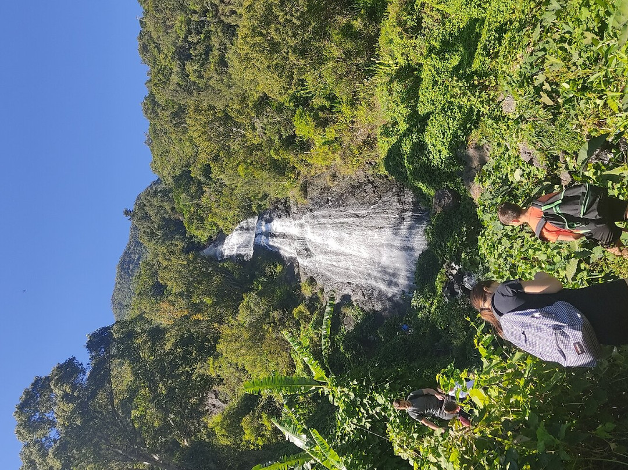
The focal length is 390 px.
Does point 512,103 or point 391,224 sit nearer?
point 512,103

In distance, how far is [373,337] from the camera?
14570 mm

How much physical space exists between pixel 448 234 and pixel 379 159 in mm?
4639

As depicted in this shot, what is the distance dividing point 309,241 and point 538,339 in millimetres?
15910

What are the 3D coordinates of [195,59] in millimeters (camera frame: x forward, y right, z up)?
(25375, -7721, 11384)

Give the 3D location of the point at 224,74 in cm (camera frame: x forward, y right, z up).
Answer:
(2202, -503, 906)

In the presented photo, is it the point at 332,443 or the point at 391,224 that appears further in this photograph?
the point at 391,224

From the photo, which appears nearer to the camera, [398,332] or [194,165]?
[398,332]

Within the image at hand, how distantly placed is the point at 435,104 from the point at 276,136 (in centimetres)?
920

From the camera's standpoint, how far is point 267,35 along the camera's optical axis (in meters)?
14.2

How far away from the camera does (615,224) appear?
4.42 meters

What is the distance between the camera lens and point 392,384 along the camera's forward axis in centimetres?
840

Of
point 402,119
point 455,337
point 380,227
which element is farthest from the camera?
point 380,227

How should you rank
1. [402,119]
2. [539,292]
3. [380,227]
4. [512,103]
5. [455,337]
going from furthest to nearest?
[380,227]
[402,119]
[455,337]
[512,103]
[539,292]

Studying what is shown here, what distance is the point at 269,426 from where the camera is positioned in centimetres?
1703

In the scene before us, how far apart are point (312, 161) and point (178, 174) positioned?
17.4 meters

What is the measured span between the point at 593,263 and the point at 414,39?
829 cm

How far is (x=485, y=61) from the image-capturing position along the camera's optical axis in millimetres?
8750

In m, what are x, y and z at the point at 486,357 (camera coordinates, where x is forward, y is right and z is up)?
(4.45, 1.96, -1.39)

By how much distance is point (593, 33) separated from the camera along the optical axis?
498 cm

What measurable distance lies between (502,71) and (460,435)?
718 centimetres

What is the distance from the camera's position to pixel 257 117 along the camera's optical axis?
61.1 ft

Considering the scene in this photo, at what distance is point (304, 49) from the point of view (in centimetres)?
1379
